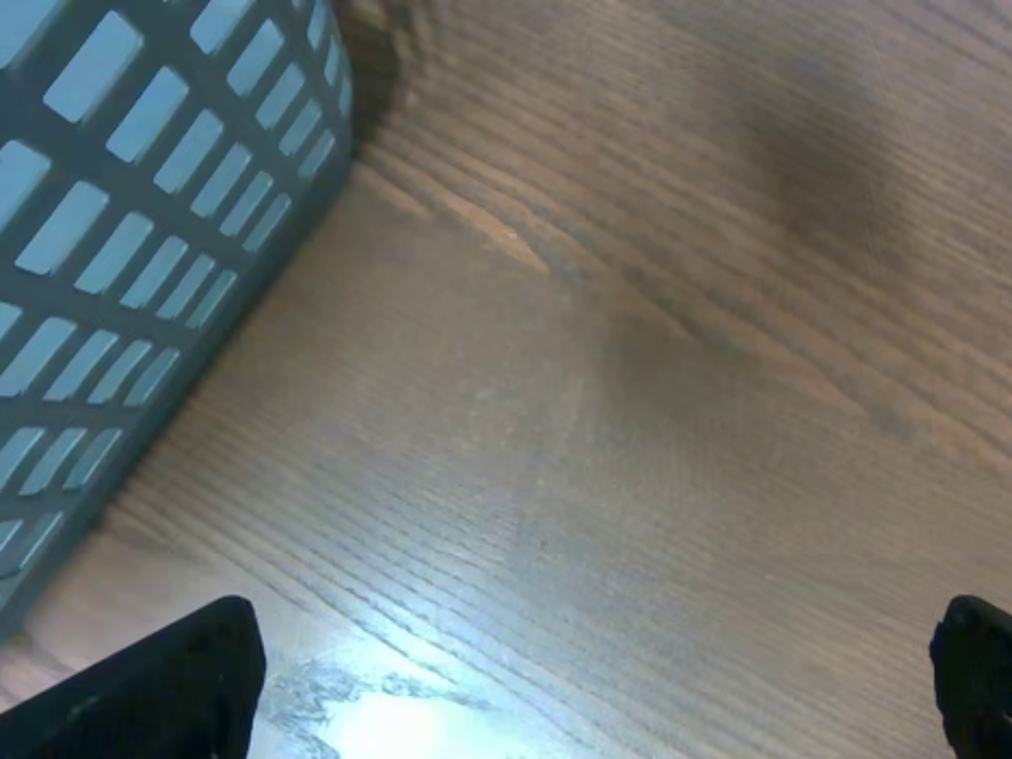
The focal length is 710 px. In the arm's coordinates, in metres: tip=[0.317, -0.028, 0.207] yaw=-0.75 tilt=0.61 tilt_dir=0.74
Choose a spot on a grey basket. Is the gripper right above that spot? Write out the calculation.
Grey basket: at (122, 130)
Spot straight below the gripper: (560, 543)
Gap right in the image ≈ -0.116 m
Gap up in the image ≈ 0.111 m
Image right, in the arm's axes = (cos(yaw), sin(yaw)) = (cos(-0.75), sin(-0.75)) = (0.732, -0.682)
Image up, in the arm's axes = (-sin(yaw), cos(yaw)) = (0.682, 0.732)
Move = gap right * image right + gap up * image up = -0.116 * (0.732, -0.682) + 0.111 * (0.682, 0.732) = (-0.009, 0.160) m
Target = tip + move = (0.317, -0.028) + (-0.009, 0.160) = (0.308, 0.132) m
Length of the move = sqrt((-0.009)^2 + 0.160^2) = 0.160 m
Lined up (within 0.02 m)? 0.160 >= 0.02, so no
